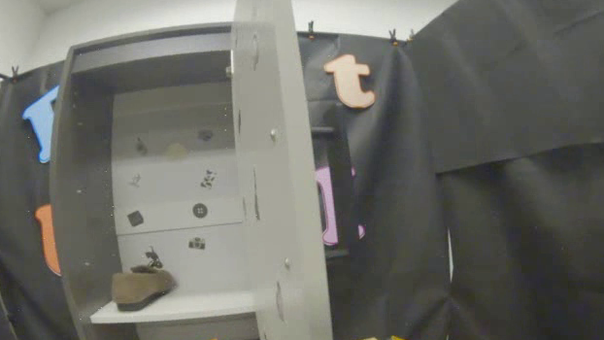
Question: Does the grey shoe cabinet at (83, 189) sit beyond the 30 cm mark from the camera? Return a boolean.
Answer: true

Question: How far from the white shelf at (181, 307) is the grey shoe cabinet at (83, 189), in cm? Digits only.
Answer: 34.5

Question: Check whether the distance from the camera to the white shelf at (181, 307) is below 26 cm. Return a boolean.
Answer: false

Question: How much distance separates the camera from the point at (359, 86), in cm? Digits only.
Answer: 121.7

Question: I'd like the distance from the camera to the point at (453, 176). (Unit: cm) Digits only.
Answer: 110.3

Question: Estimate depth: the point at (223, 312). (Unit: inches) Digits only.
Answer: 19.0

